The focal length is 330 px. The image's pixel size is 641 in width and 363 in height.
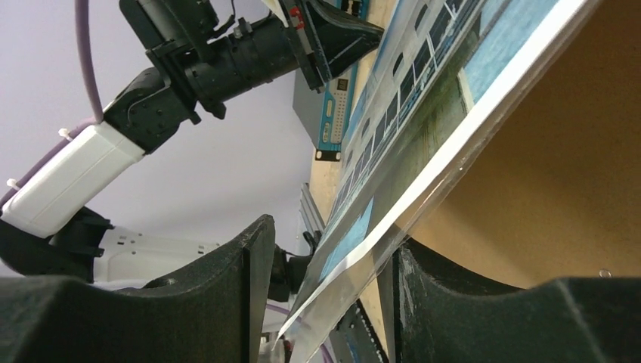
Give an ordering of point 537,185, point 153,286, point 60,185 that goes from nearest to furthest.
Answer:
point 153,286 → point 537,185 → point 60,185

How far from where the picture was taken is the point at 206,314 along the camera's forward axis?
0.064 m

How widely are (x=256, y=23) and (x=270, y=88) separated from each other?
411 millimetres

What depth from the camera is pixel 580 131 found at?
0.488 ft

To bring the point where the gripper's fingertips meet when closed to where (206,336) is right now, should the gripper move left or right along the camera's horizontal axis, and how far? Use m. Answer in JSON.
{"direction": "left", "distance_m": 0.022}

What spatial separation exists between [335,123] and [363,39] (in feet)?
0.513

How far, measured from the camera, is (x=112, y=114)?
1.034 ft

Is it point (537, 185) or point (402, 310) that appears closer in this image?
point (402, 310)

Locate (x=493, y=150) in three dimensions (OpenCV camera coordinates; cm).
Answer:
(10.2, -2.2, 20.1)

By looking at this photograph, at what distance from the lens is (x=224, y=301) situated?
0.076m

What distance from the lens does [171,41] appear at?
0.296 m

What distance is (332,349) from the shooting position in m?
0.536

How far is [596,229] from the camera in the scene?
0.140 m

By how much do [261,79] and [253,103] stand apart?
40.9cm

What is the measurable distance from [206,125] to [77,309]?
0.733m

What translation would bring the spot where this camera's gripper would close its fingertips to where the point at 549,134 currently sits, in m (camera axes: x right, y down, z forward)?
(0.114, -0.042, 0.015)

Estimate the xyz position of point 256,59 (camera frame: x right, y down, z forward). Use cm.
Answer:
(-6.7, -12.2, 31.3)

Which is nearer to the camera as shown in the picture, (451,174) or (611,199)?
(451,174)

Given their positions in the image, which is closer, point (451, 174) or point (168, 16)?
point (451, 174)

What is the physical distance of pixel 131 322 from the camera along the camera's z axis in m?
0.045

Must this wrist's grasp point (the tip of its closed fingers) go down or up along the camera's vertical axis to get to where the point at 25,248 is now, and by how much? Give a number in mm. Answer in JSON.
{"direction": "down", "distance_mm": 56}

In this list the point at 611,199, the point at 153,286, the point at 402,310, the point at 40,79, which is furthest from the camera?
the point at 40,79

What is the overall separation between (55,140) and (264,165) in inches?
16.75

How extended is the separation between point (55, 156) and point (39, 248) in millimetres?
121

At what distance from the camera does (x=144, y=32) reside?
29.1 cm

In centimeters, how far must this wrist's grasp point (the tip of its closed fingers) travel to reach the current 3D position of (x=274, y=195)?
67.6

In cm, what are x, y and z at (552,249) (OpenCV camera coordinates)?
(11.1, 3.1, 15.9)
